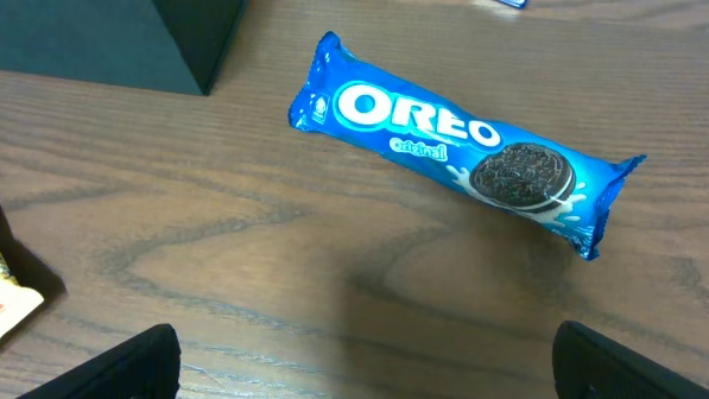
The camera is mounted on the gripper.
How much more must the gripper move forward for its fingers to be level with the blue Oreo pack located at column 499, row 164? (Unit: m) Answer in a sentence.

I'd say 0.110m.

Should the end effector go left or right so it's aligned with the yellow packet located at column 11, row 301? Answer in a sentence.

The answer is left.

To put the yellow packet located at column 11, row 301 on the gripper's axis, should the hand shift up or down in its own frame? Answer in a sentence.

Move down.

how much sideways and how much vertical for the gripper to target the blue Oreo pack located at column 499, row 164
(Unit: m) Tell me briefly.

0.068m right and 0.014m up.

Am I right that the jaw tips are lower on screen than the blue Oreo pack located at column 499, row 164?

Yes.

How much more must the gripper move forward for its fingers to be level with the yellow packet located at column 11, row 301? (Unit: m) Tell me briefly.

Looks like 0.078m.

